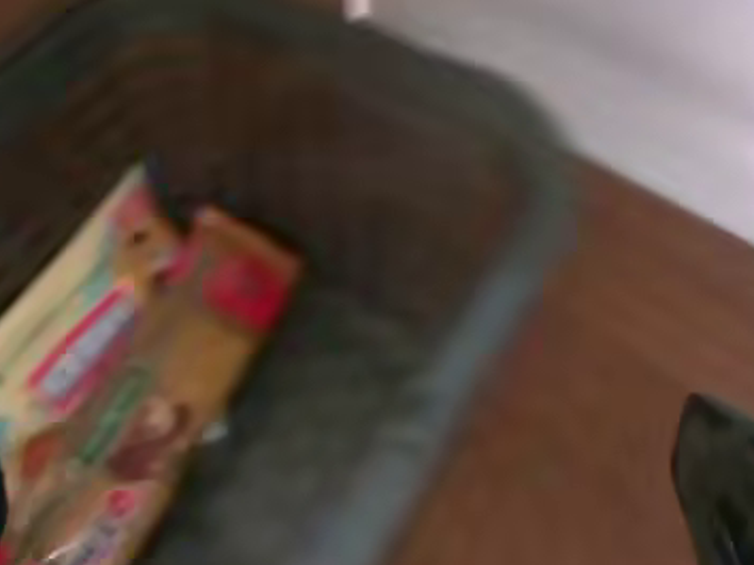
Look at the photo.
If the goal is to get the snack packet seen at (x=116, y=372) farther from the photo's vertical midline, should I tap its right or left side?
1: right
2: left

1

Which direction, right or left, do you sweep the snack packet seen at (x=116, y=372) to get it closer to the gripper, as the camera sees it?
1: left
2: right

2

